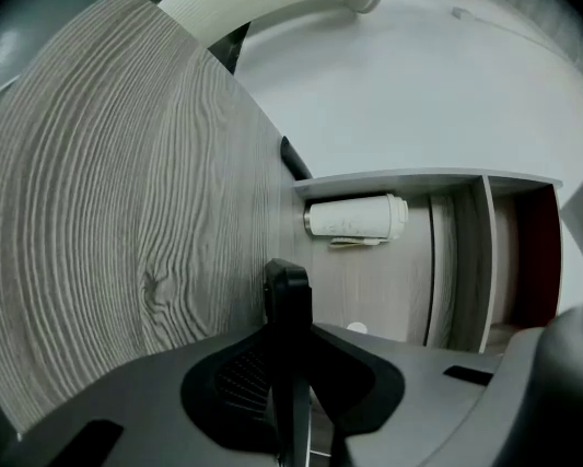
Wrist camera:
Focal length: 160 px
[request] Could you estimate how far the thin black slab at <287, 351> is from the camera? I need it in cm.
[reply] 8.4 cm
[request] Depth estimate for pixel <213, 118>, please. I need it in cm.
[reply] 11.8 cm
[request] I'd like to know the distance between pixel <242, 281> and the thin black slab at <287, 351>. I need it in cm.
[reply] 8.4 cm
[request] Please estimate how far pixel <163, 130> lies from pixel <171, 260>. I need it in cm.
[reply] 8.3 cm
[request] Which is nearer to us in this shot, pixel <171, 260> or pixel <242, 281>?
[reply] pixel <171, 260>
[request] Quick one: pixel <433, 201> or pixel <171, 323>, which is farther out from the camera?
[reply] pixel <433, 201>
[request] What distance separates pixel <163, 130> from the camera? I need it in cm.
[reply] 7.9 cm
